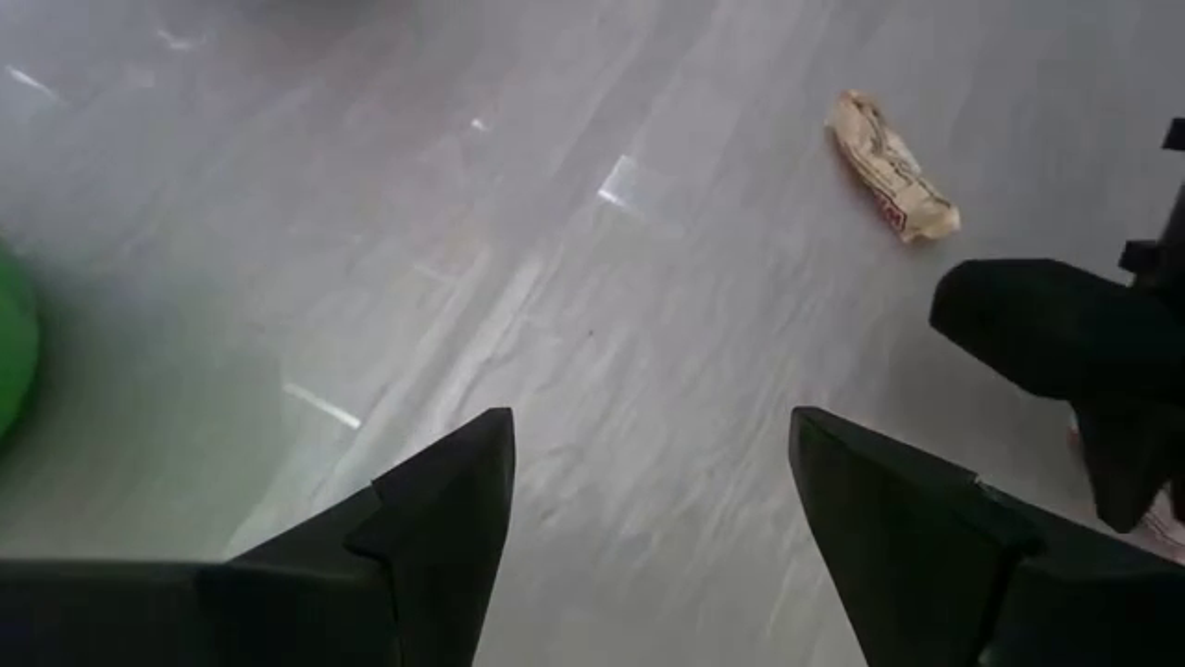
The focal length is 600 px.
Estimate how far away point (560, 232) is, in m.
0.247
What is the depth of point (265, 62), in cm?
24.8
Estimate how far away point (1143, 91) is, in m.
0.325
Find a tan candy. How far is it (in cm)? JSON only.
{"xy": [919, 212], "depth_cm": 26.1}
